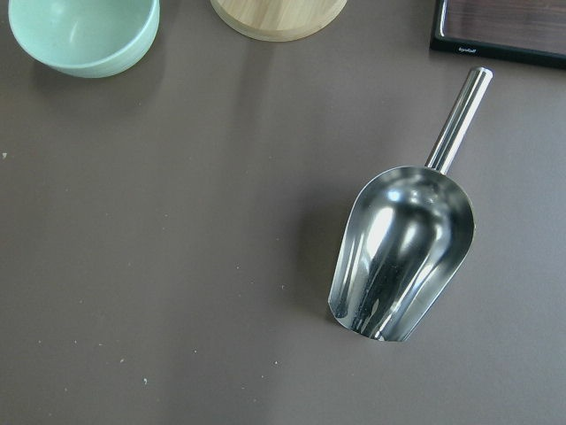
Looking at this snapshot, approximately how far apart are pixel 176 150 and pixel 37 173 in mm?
135

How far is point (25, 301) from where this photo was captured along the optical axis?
36.7 centimetres

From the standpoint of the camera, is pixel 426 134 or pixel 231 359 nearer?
pixel 231 359

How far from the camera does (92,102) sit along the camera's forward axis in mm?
403

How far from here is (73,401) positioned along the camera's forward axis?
34.8cm

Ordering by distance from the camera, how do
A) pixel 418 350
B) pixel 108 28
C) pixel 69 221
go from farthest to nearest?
pixel 108 28 > pixel 69 221 > pixel 418 350

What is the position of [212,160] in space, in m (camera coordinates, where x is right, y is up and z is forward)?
(-0.067, 0.048, 0.386)

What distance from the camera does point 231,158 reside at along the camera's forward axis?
38.6cm

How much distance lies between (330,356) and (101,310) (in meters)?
0.20

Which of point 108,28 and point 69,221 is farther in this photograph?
point 108,28

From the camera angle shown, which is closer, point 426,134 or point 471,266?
point 471,266

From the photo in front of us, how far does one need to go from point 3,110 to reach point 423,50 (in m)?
0.42

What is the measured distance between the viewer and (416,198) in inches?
13.38

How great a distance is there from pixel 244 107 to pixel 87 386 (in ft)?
0.94

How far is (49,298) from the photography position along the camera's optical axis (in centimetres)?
36.6

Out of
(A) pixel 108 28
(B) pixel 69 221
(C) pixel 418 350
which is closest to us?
(C) pixel 418 350

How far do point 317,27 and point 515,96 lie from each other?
20.0cm

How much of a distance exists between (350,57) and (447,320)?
259mm

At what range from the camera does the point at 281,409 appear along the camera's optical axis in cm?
34.1

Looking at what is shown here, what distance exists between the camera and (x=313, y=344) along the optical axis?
13.77 inches

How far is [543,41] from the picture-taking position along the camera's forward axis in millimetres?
383

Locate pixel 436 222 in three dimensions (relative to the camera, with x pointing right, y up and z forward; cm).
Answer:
(12.6, -0.9, 33.9)

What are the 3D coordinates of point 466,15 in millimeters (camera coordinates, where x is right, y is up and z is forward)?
(176, 189, 394)
